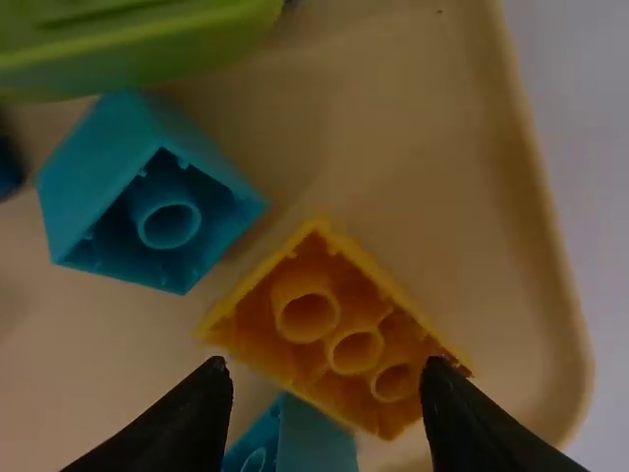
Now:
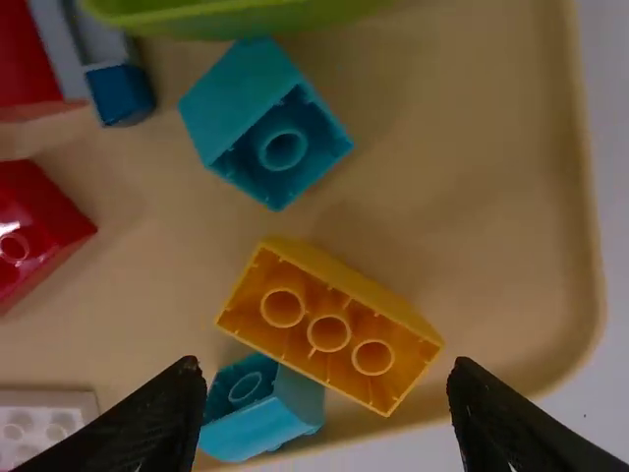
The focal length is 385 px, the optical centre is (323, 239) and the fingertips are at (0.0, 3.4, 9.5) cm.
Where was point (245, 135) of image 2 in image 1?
[103, 218]
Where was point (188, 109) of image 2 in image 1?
[42, 189]
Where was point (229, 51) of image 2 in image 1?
[90, 111]
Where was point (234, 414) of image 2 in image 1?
out of view
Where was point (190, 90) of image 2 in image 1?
[43, 166]
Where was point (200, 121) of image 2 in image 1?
[53, 204]
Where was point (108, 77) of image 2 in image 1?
out of view
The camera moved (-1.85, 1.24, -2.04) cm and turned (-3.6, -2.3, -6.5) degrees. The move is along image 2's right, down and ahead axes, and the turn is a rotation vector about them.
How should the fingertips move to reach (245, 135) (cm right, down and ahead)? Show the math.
Same point in image 1: (103, 218)
Lens distortion: small
Without the rotation = (103, 218) rotated by (3.6, 2.3, 6.5) degrees = (127, 171)
Shift in x = 127 − 245 = -118 px
Pixels from centre = 127 − 323 = -196 px
Depth = (focal length × move right − pixels from centre × move ahead) ÷ shift = (385 × (-1.85) − (-196) × (-2.04)) ÷ (-118) = (-712.25 − 399.84) ÷ (-118) = -1112.09 ÷ (-118) = 9.4 cm
Right of the camera = (x − centre x) × depth ÷ focal length = (245 − 323) × 9.4 ÷ 385 = -1.9 cm
Down from the camera = (y − centre y) × depth ÷ focal length = (135 − 239) × 9.4 ÷ 385 = -2.5 cm
From the fingertips = (right, down, depth) − fingertips = (-1.9, -2.5, 9.4) − (0.0, 3.4, 9.5) = (-1.9, -5.9, -0.1) cm
Would the fingertips close on that exact spot? no
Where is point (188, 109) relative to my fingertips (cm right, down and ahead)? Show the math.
Same point in image 1: (42, 189)
Lens distortion: small
Without the rotation = (42, 189) rotated by (3.6, 2.3, 6.5) degrees = (70, 136)
Shift in x = 70 − 188 = -118 px
Pixels from centre = 70 − 323 = -253 px
Depth = (focal length × move right − pixels from centre × move ahead) ÷ shift = (385 × (-1.85) − (-253) × (-2.04)) ÷ (-118) = (-712.25 − 516.12) ÷ (-118) = -1228.37 ÷ (-118) = 10.4 cm
Right of the camera = (x − centre x) × depth ÷ focal length = (188 − 323) × 10.4 ÷ 385 = -3.6 cm
Down from the camera = (y − centre y) × depth ÷ focal length = (109 − 239) × 10.4 ÷ 385 = -3.5 cm
From the fingertips = (right, down, depth) − fingertips = (-3.6, -3.5, 10.4) − (0.0, 3.4, 9.5) = (-3.6, -6.9, 0.9) cm
Would the fingertips close on that exact spot? no
